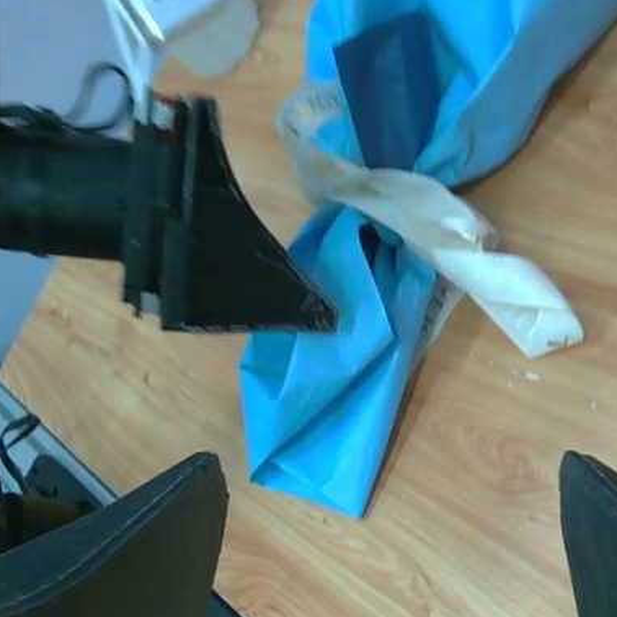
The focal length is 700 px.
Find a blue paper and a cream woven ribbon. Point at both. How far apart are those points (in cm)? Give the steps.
Blue paper: at (446, 64), depth ≈ 41.3 cm
Cream woven ribbon: at (399, 198), depth ≈ 38.0 cm
Difference across the image ≈ 9.3 cm
Depth difference = 41.3 - 38.0 = 3.3 cm
Distance = √(difference across the image² + depth difference²) = √(9.3² + 3.3²) = 9.9 cm
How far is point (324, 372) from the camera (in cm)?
37.6
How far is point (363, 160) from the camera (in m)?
0.384
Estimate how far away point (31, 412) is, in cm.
63.4
